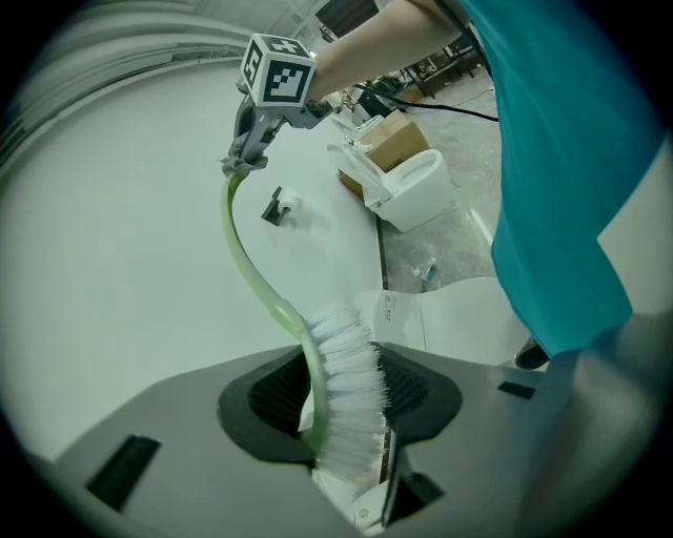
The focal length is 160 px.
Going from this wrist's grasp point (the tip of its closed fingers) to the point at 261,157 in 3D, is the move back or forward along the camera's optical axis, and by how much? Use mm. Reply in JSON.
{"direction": "forward", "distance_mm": 115}

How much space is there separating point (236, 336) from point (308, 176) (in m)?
1.129

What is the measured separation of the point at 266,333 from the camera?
0.560 m

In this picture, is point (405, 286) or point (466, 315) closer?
point (466, 315)

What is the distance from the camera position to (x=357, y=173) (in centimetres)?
96.2

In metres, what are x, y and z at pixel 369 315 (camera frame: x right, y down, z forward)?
(0.128, 0.186, 0.598)

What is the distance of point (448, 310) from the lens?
560mm

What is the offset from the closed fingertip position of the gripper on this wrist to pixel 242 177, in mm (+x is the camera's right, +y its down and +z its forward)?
(-161, -202, 104)

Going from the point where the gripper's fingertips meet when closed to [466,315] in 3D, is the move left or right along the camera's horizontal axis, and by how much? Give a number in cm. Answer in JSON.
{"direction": "right", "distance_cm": 49.0}

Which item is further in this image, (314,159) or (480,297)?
(314,159)

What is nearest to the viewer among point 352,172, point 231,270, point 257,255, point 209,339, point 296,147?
point 209,339

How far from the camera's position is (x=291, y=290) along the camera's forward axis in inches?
27.65

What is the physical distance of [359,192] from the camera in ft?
4.822

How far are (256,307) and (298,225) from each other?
19.60 inches

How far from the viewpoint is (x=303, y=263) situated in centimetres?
79.7

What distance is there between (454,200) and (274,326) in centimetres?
159.5

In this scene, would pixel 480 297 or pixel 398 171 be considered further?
pixel 398 171

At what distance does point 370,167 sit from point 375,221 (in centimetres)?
66.3

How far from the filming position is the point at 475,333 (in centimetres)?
44.7

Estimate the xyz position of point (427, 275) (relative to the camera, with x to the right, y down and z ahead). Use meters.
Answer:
(0.669, 0.055, 1.079)

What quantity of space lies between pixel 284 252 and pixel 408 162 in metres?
1.225

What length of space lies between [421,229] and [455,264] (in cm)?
45.8

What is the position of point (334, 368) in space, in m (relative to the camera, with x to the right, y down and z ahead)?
(-0.001, 0.060, 0.087)

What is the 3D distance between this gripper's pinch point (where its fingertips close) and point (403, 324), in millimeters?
668

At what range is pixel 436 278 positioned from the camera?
1.041m

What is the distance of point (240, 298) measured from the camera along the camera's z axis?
534 millimetres

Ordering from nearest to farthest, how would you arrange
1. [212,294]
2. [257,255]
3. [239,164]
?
[239,164] → [212,294] → [257,255]
